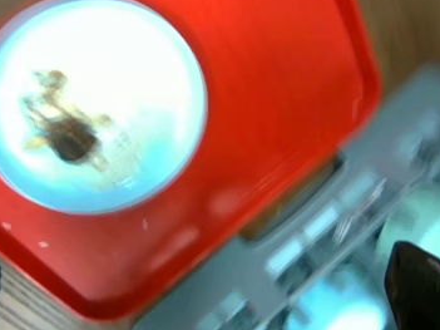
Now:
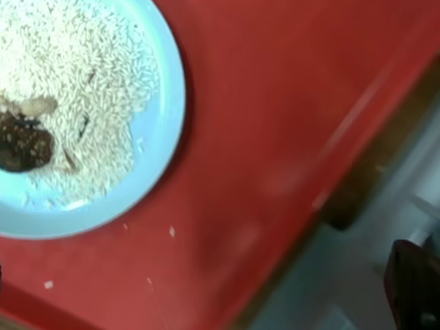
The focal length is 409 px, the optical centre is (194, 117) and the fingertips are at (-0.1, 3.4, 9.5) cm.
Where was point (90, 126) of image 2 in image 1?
[127, 143]
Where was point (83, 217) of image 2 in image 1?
[96, 203]
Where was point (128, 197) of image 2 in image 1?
[133, 197]
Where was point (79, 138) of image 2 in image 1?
[116, 149]
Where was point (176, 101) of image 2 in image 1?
[192, 134]
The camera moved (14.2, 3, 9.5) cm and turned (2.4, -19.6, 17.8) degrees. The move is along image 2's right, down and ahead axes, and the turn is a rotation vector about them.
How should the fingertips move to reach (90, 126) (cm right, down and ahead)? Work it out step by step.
Match in image 1: (127, 143)
Lens distortion: small
Without the rotation = (127, 143) rotated by (-2.4, 19.6, -17.8) degrees = (280, 158)
Shift in x = 280 - 90 = 190 px
Pixels from centre = 280 - 194 = 86 px
Depth = (focal length × move right - pixels from centre × move ahead) / shift = (409 × 14.2 - 86 × 9.5) / 190 = (5807.8 - 817) / 190 = 4990.8 / 190 = 26.3 cm
Right of the camera = (x - centre x) × depth / focal length = (90 - 194) × 26.3 / 409 = -6.7 cm
Down from the camera = (y - centre y) × depth / focal length = (126 - 117) × 26.3 / 409 = 0.6 cm
Offset = (right, down, depth) - fingertips = (-6.7, 0.6, 26.3) - (-0.1, 3.4, 9.5) = (-6.6, -2.8, 16.8) cm
Between the fingers? no
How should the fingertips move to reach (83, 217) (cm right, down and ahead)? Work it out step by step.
Match in image 1: (96, 203)
Lens distortion: small
Without the rotation = (96, 203) rotated by (-2.4, 19.6, -17.8) degrees = (269, 224)
Shift in x = 269 - 83 = 186 px
Pixels from centre = 269 - 194 = 75 px
Depth = (focal length × move right - pixels from centre × move ahead) / shift = (409 × 14.2 - 75 × 9.5) / 186 = (5807.8 - 712.5) / 186 = 5095.3 / 186 = 27.4 cm
Right of the camera = (x - centre x) × depth / focal length = (83 - 194) × 27.4 / 409 = -7.4 cm
Down from the camera = (y - centre y) × depth / focal length = (217 - 117) × 27.4 / 409 = 6.7 cm
Offset = (right, down, depth) - fingertips = (-7.4, 6.7, 27.4) - (-0.1, 3.4, 9.5) = (-7.3, 3.3, 17.9) cm
Between the fingers? no
